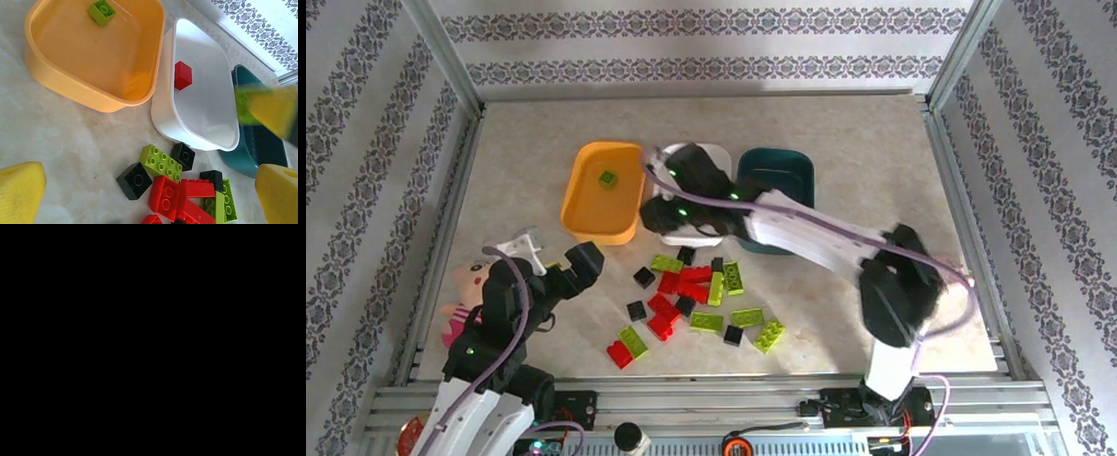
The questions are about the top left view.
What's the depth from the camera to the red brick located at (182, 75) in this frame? The red brick located at (182, 75) sits about 385 mm away.
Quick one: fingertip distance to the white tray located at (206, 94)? 383 mm, roughly.
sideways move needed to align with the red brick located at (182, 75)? Should be 58 mm to the right.
